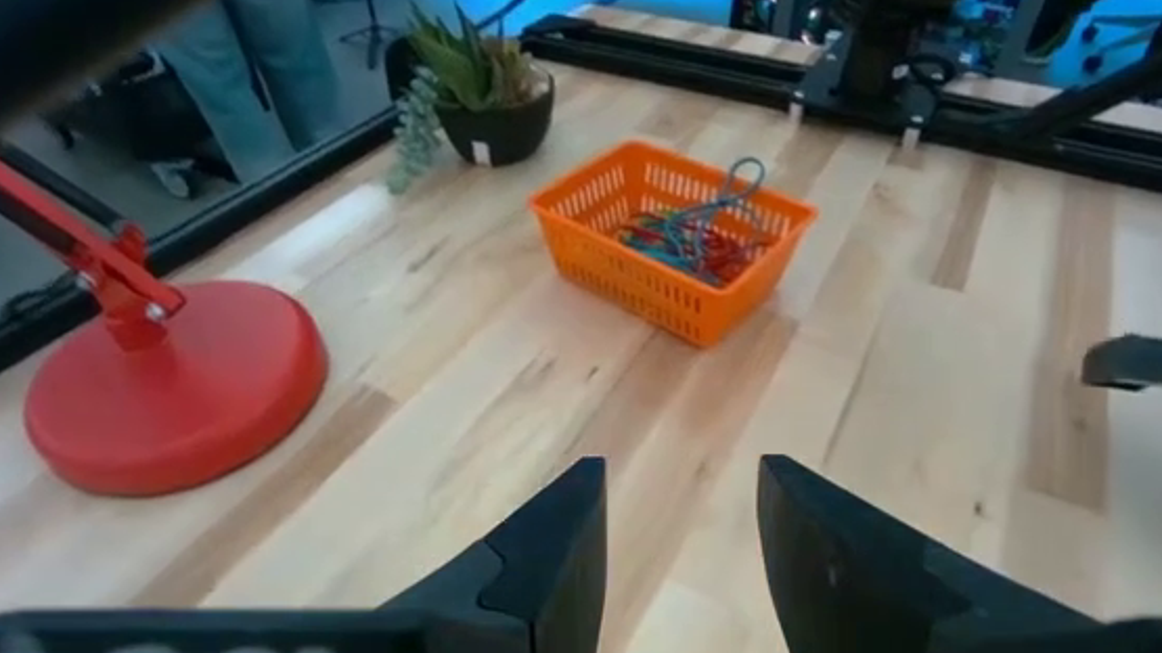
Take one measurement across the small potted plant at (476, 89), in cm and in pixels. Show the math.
True size ≈ 11.2 cm
Edges: (412, 72), (552, 109)
Apparent size = √((552 − 412)² + (109 − 72)²) = 145 px
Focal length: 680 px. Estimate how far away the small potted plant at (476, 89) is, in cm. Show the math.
Depth = focal length × true size / apparent size = 680 × 11.2 / 145 = 52.5 cm
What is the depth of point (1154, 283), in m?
0.466
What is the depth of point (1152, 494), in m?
0.340
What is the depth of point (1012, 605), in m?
0.061
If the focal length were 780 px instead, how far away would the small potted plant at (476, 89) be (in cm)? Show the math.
Depth = focal length × true size / apparent size = 780 × 11.2 / 145 = 60.2 cm
